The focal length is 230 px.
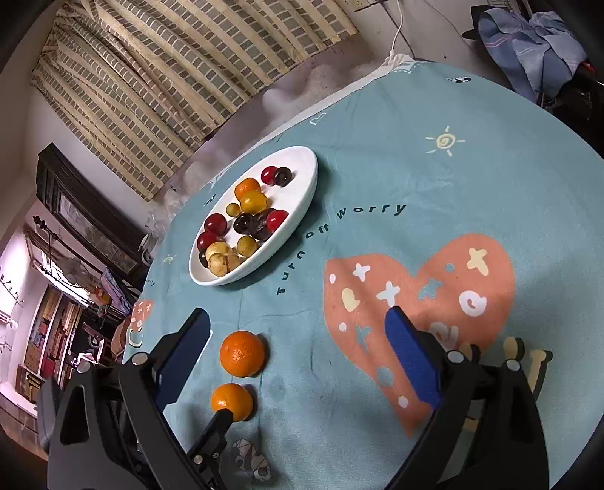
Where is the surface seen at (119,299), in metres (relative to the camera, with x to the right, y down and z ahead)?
(-1.612, 0.476, 1.589)

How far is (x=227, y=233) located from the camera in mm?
390

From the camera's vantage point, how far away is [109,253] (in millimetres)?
1415

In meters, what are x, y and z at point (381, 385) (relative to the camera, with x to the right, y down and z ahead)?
(0.052, 0.088, 0.120)

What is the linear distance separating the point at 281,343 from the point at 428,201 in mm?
179

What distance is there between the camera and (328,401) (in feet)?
0.45

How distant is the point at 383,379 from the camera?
120mm

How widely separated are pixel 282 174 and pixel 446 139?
9.26 inches

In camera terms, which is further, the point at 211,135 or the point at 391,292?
the point at 211,135

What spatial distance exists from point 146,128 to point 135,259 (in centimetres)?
96.0

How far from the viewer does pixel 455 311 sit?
0.12 meters

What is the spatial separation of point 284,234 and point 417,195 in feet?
0.45

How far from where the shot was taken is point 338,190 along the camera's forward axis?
0.26 meters

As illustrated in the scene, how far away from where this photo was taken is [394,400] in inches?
4.27

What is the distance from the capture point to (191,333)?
0.288 ft

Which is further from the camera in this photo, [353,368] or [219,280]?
[219,280]

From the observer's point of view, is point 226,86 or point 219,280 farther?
point 226,86

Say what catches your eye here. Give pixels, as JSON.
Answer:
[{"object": "white oval plate", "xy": [309, 169]}]
